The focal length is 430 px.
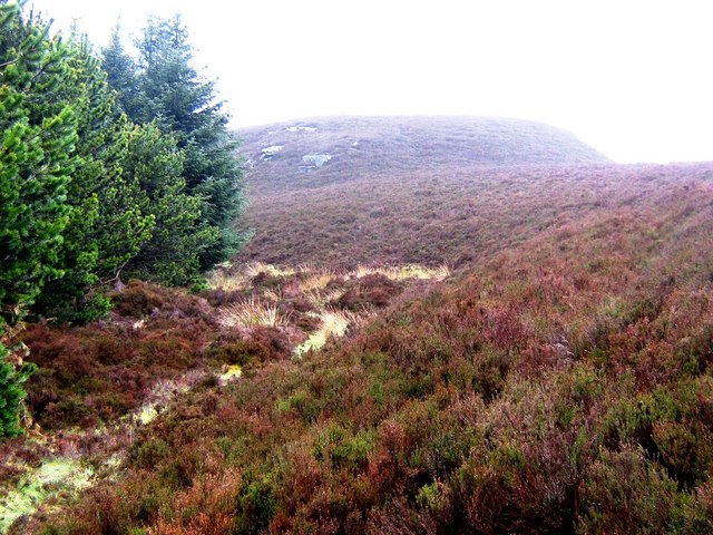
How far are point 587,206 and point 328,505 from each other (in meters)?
19.5

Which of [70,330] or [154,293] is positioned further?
[154,293]

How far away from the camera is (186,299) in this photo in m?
9.58

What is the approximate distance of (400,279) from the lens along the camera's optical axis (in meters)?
15.3

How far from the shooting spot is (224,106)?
1590 centimetres

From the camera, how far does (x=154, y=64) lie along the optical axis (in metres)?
15.7

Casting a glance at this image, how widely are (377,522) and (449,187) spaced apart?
94.4 ft

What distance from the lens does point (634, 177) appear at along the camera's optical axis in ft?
77.6

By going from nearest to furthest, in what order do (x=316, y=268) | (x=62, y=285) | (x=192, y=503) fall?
(x=192, y=503) < (x=62, y=285) < (x=316, y=268)

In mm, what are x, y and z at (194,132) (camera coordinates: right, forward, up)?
(-5483, 14711, 4578)

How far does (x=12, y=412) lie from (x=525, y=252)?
1123 centimetres

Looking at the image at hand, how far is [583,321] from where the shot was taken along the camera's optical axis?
5.14 m

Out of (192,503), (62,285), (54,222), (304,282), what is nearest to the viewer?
(192,503)

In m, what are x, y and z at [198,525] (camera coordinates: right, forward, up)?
(-1.03, 2.83, -1.68)

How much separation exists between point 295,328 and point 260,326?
0.81 m

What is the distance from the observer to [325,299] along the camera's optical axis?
40.5 feet

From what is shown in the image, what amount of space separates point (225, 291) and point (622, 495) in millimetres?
11257

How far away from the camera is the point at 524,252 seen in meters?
12.0

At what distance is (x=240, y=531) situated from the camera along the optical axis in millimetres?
2857

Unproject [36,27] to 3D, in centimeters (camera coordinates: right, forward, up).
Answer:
(-492, 668, 369)

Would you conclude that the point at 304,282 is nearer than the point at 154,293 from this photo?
No

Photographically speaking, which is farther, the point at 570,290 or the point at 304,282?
the point at 304,282

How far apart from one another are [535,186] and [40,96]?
84.2 feet
